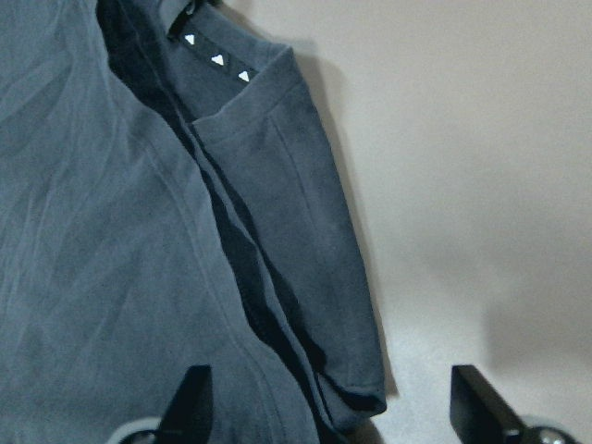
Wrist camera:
(1) For this image, determine the depth of pixel (3,373). Use cm. A rough figure will do.
Solution: 29
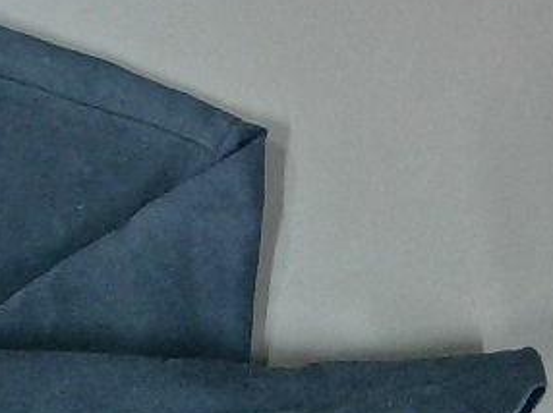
(2) For this image, determine the depth of pixel (352,251). Use cm. A rough figure will do.
Solution: 28
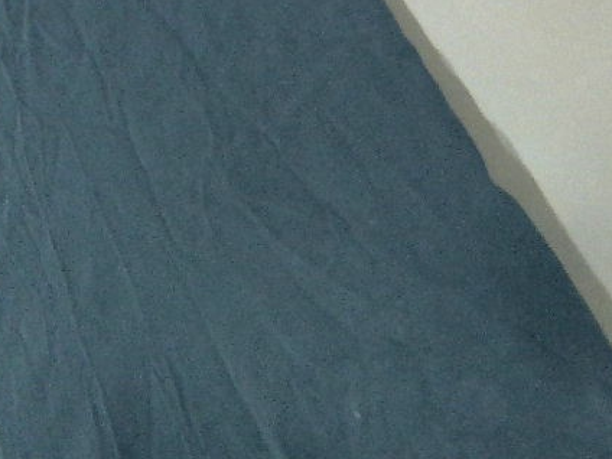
(3) For this image, determine the depth of pixel (264,6). Use cm. A rough figure will do.
Solution: 26
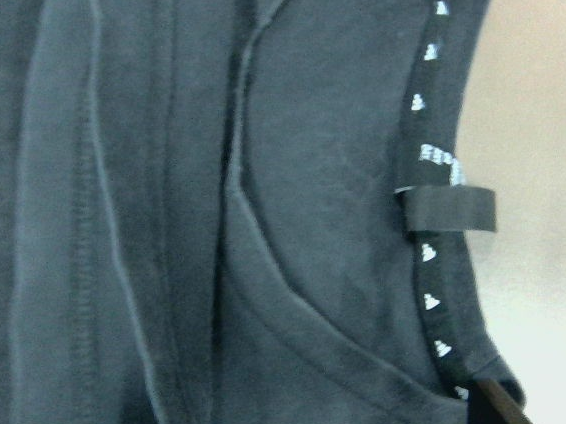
(4) For this image, determine the depth of pixel (462,229). Use cm. A rough figure will do.
Solution: 19
